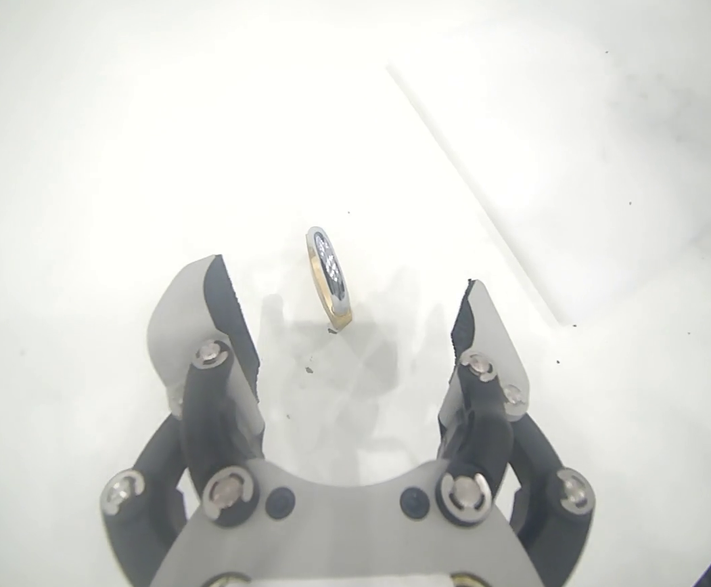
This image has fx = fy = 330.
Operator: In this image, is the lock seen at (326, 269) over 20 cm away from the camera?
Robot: No
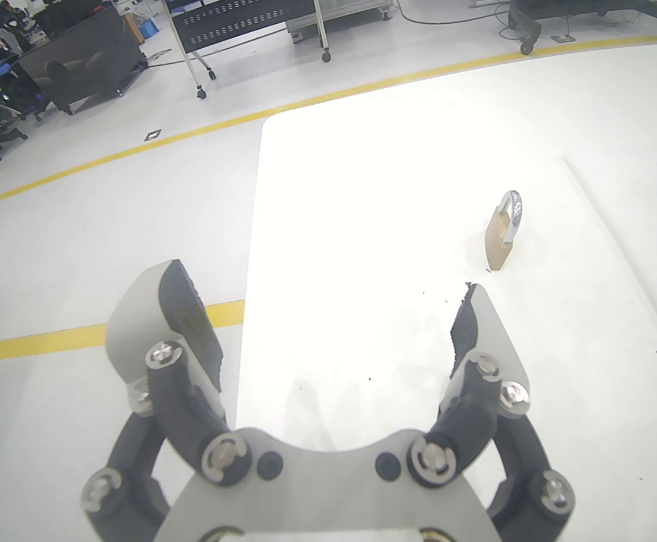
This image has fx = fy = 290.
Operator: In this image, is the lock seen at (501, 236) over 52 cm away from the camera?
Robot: No
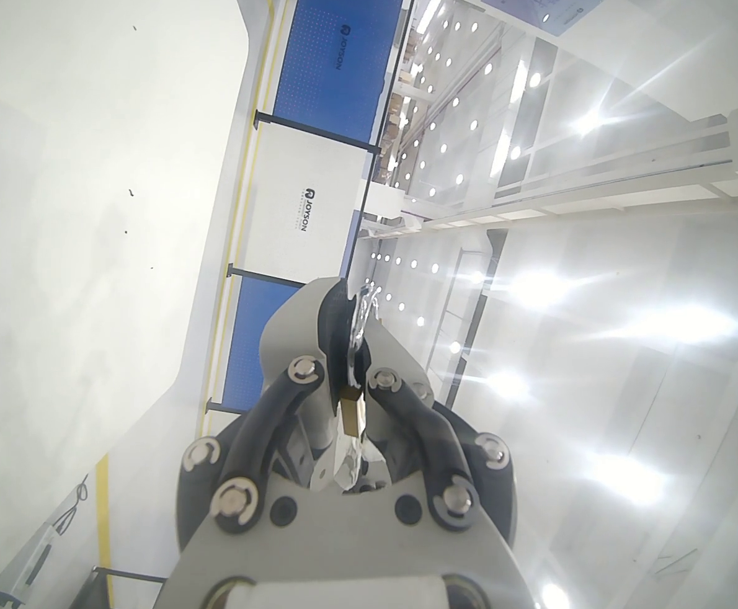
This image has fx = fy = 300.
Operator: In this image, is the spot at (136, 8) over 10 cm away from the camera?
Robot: Yes
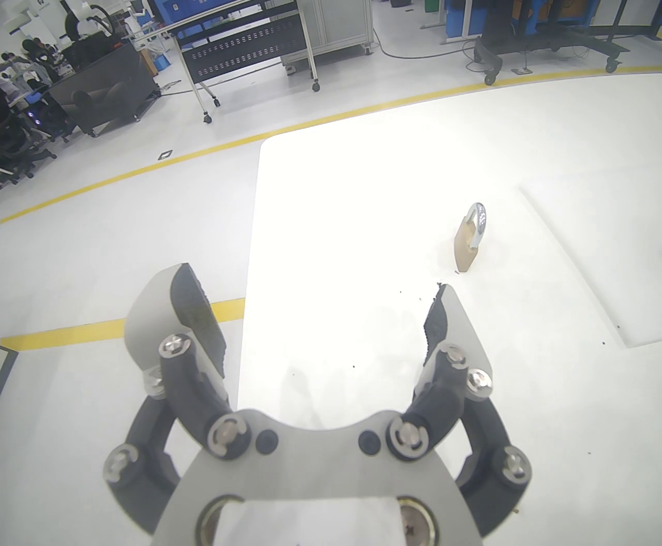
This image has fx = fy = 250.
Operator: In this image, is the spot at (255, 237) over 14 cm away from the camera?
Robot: Yes
